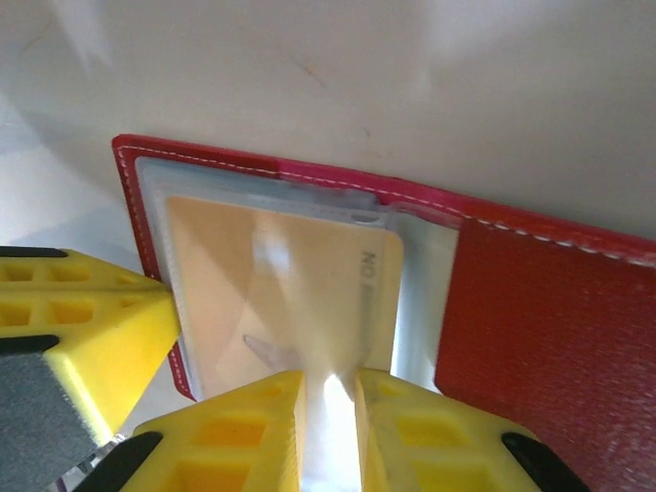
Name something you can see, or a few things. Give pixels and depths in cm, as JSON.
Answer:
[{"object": "sleeve", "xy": [419, 297], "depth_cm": 8.2}]

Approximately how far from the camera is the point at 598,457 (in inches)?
2.85

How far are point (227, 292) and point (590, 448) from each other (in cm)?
8.5

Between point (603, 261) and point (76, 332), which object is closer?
point (603, 261)

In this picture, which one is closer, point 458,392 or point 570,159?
point 570,159

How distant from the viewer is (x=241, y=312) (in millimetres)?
107

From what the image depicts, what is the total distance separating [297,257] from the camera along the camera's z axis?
88 millimetres

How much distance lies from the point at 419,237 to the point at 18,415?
97 mm

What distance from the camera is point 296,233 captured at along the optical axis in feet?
0.28

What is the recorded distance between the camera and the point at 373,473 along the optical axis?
6.6cm

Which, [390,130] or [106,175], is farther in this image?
[106,175]

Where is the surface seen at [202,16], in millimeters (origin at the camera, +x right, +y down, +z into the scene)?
(-27, -50, 86)

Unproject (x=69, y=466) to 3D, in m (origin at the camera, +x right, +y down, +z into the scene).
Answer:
(-0.067, 0.057, 0.103)

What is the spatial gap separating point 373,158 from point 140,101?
70 mm

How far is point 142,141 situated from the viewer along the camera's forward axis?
0.364 ft

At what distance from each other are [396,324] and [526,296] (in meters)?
0.03

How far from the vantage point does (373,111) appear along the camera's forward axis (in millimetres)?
75

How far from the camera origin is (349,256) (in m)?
0.08
